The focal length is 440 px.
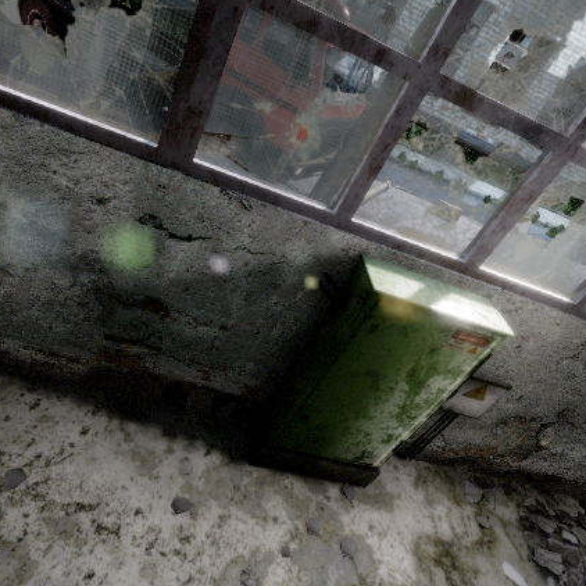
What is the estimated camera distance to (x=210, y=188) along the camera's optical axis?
3239 mm

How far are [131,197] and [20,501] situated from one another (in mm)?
2576

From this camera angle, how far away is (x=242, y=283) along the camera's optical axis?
3.82 metres

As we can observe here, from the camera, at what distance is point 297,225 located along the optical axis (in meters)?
3.51

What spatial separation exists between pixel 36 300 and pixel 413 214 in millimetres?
11768

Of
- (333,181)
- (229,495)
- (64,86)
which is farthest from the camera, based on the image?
(64,86)

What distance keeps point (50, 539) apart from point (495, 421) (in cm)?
468

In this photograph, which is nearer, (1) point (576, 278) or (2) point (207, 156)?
(2) point (207, 156)

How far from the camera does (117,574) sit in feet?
11.4

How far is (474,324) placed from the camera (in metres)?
3.64

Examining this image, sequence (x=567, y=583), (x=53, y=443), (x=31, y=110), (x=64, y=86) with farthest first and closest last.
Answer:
(x=64, y=86) > (x=567, y=583) > (x=53, y=443) > (x=31, y=110)

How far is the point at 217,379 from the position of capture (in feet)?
15.0

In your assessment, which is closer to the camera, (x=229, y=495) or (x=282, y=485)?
(x=229, y=495)

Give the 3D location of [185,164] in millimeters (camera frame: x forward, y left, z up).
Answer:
(3150, 787, 938)

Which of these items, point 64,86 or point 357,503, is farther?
point 64,86

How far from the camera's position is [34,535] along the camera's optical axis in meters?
3.39

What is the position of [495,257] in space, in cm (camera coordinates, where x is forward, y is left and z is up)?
(1383, -612, 112)

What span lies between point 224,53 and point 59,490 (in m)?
3.64

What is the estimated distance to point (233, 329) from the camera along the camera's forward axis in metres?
4.15

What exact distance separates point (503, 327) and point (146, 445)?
3.44 metres

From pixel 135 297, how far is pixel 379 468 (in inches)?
126

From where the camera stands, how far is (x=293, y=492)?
184 inches

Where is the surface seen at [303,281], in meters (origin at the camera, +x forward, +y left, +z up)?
(3.86, -0.08, 0.11)
